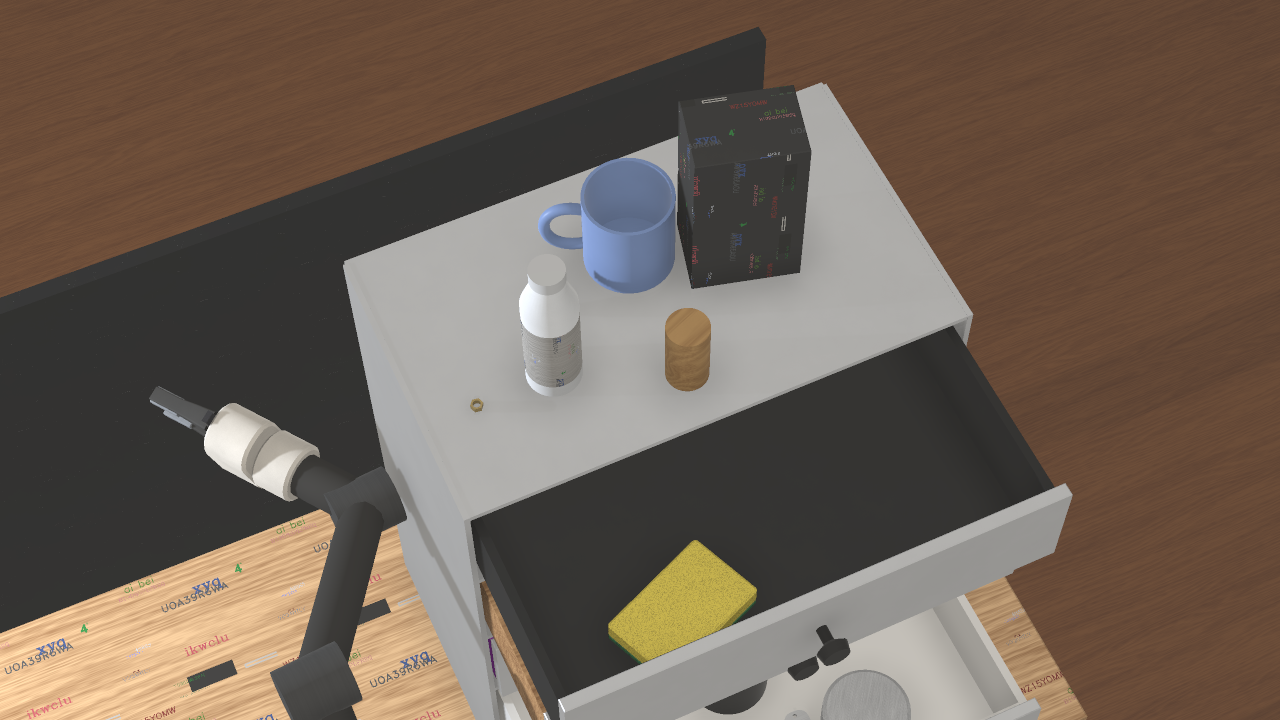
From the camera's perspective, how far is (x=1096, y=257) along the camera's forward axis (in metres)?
3.784

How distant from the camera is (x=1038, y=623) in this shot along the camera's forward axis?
3.442 metres

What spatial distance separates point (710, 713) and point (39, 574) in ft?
3.308

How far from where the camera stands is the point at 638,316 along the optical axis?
1945 millimetres

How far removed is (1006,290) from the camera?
3751 mm

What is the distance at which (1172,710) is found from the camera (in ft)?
11.049

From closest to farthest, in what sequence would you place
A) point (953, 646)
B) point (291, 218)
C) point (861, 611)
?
point (861, 611)
point (953, 646)
point (291, 218)

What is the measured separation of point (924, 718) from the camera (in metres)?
2.236

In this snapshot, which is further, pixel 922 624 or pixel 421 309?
pixel 922 624

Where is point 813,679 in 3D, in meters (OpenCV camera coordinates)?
(0.170, 0.313, 2.258)

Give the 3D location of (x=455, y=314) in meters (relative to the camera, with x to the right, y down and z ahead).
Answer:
(-0.156, -0.038, 1.947)

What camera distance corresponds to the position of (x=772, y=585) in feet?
6.350

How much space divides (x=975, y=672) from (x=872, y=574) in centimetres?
46.1

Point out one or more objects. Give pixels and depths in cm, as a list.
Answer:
- bottle (550,328): 181.5 cm
- sponge (682,605): 189.9 cm

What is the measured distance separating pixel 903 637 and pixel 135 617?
80.6 centimetres

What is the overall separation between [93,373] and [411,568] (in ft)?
1.444

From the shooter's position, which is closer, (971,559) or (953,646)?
(971,559)

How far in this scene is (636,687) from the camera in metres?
1.789
